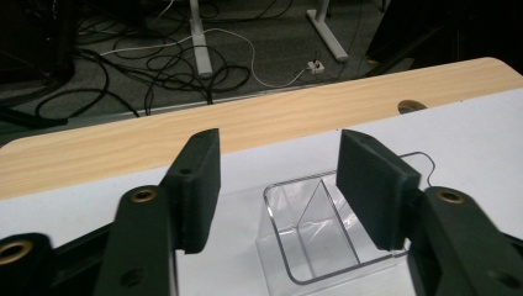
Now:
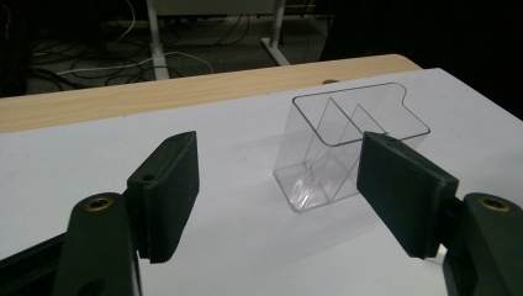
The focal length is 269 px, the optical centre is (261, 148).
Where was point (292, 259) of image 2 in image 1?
out of view
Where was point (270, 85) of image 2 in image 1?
[336, 110]
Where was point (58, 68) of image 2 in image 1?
[101, 48]
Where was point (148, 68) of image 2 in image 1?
[188, 47]
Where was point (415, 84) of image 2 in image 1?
[522, 110]
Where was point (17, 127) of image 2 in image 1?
[67, 172]
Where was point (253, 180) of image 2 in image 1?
[326, 262]
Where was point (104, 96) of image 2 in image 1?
[151, 129]
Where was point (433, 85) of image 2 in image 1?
out of view
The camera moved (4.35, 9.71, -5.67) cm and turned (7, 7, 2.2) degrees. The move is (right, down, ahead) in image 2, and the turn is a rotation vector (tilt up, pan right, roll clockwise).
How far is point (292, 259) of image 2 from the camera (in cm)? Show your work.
Same point in image 1: out of view, so can't triangulate
Depth by eye ≈ 23.9 cm
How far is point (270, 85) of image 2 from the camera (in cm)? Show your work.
Same point in image 1: (336, 110)
Lens distortion: small
Without the rotation = (336, 110) rotated by (-7, -7, -2.2) degrees = (300, 142)
Disparity in y = 142 - 85 = 57 px
Pixels from centre = 142 - 148 = -6 px
Depth = (focal length · move down - pixels from centre · move ahead) / disparity = (269 · 9.71 - (-6) · (-5.67)) / 57 = (2611.99 - 34.02) / 57 = 2577.97 / 57 = 45.2 cm
